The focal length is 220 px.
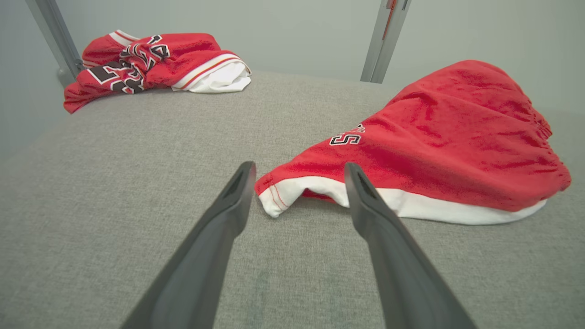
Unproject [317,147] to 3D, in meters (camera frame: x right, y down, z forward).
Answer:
(0.023, -0.009, 0.203)

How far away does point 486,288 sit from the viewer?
0.157 metres

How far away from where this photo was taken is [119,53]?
0.334 m

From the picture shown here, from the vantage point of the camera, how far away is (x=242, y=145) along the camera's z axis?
0.799 ft

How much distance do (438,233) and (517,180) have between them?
3.52 inches

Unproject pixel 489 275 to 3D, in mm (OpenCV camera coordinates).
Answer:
(151, 91, 163)

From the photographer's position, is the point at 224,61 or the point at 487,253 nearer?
the point at 487,253

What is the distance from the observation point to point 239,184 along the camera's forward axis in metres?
0.090

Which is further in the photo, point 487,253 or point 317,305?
point 487,253

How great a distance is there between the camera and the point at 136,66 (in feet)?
1.018

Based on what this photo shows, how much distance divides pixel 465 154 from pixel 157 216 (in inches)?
11.04

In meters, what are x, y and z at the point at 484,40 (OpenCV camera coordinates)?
(0.555, -0.338, 0.618)

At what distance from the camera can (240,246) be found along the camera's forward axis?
16.7cm

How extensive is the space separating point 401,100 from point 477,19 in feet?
2.056

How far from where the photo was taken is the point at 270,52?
0.688 meters

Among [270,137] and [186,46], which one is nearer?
[270,137]

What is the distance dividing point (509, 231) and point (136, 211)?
32.0 centimetres

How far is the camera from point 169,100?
1.024 ft

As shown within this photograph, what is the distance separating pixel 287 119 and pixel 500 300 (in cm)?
25.6

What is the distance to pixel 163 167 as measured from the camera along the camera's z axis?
0.215 m

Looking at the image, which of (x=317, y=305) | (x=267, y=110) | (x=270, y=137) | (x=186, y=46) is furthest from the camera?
(x=186, y=46)

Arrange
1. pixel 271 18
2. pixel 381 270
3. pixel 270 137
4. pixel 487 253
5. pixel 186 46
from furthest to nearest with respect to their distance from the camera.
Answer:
pixel 271 18 > pixel 186 46 > pixel 270 137 > pixel 487 253 > pixel 381 270

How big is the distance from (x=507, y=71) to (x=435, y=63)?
23.2cm
